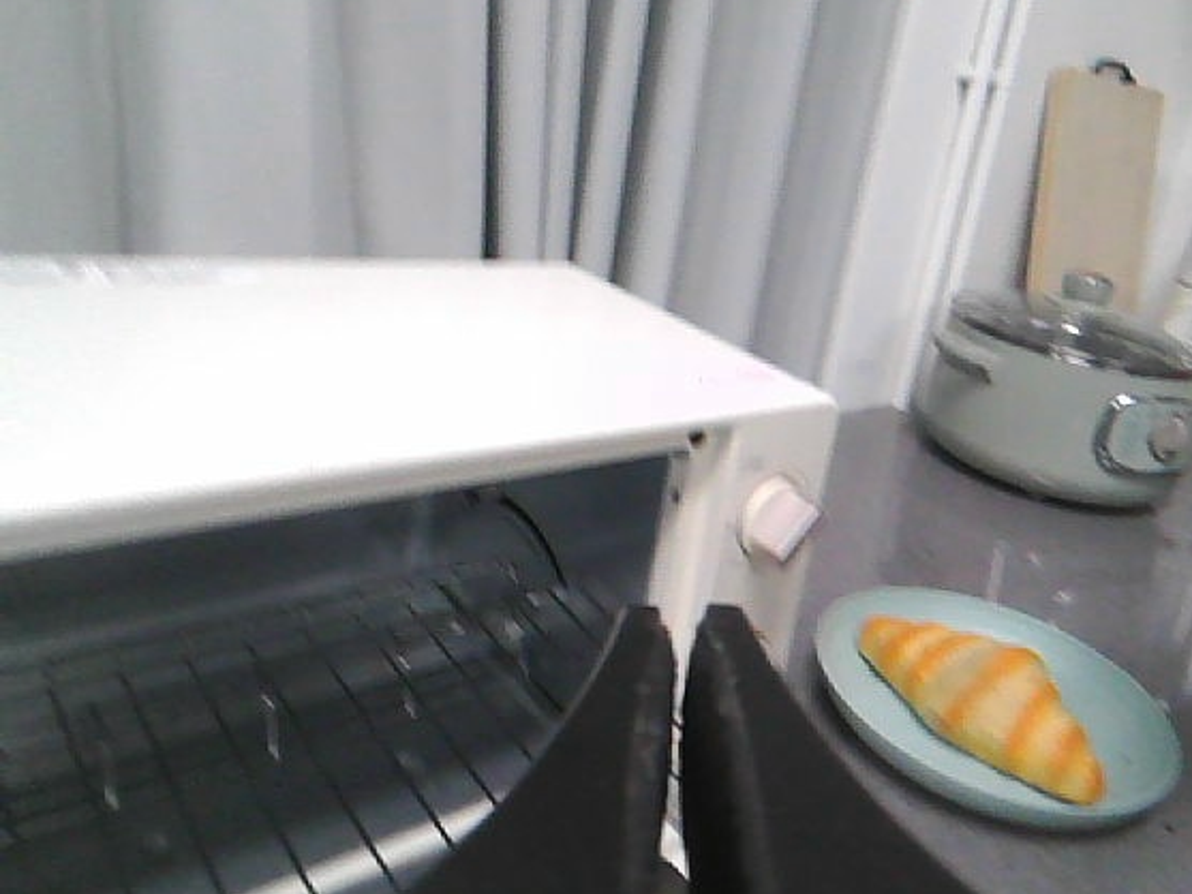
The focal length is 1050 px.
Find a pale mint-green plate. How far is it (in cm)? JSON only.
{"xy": [1128, 730], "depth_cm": 60.0}
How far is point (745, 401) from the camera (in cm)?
42.4
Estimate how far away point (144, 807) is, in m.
0.39
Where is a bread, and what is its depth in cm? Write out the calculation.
Position in the image: (981, 691)
Edge pixels: (861, 633), (1089, 747)
Apparent size = sqrt((1089 - 861)^2 + (747 - 633)^2) = 255 px
Real size: about 13.5 cm
Distance from the camera = focal length * real size / apparent size = 1050 * 13.5 / 255 = 55.6 cm
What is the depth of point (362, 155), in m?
0.67
